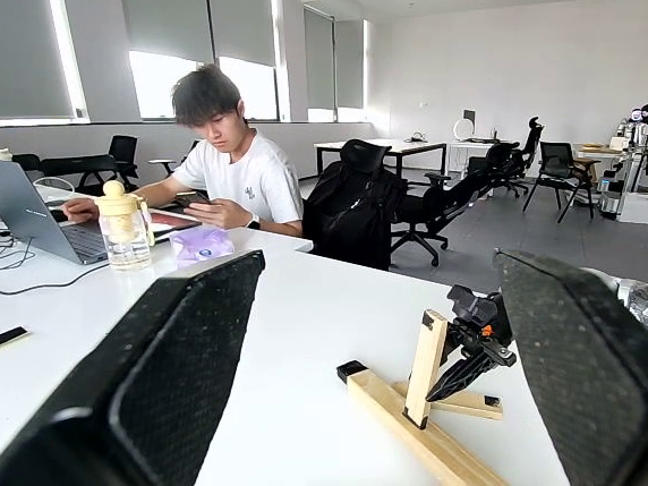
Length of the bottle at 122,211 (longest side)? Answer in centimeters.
Around 18.3 centimeters, longest side.
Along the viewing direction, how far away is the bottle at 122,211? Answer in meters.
About 0.687 meters.
